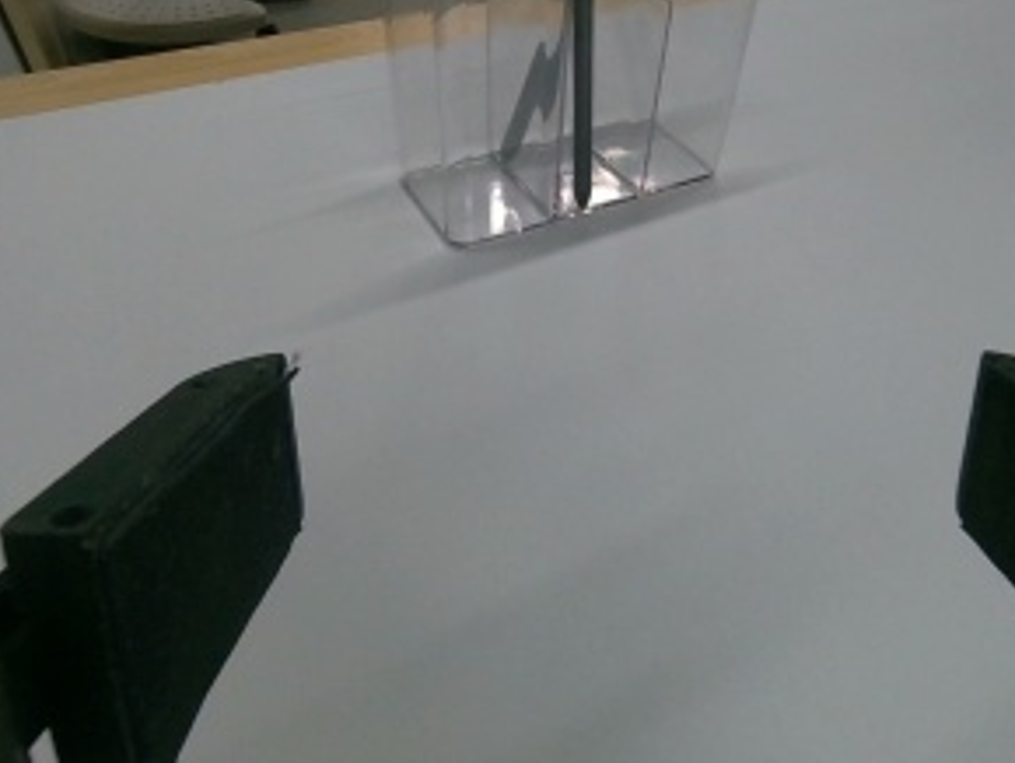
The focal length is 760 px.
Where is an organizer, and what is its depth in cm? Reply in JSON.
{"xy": [568, 50], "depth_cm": 24.9}
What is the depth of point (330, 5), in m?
1.958
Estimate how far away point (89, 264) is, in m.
0.270
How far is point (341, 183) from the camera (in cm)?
31.4
